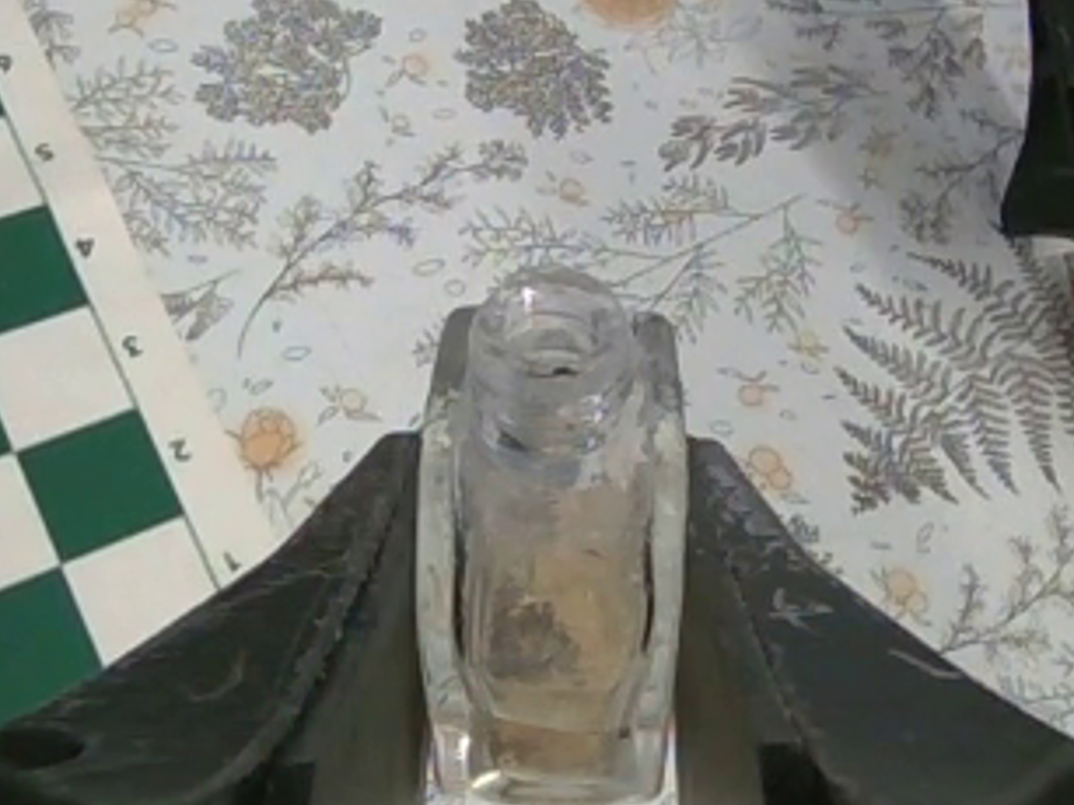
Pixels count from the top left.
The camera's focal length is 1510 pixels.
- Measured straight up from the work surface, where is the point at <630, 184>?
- 0 millimetres
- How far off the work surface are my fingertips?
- 297 millimetres
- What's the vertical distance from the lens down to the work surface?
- 431 millimetres
